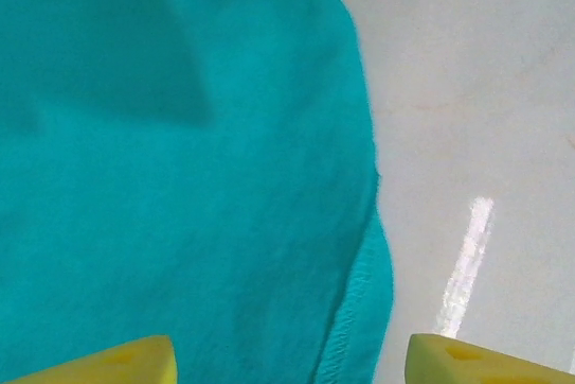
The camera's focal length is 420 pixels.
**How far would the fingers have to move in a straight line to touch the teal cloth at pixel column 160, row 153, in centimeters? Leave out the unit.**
9.3

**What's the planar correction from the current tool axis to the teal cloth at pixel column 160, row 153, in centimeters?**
4.8 to the left, 2.1 up

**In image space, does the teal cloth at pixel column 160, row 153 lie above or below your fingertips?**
above

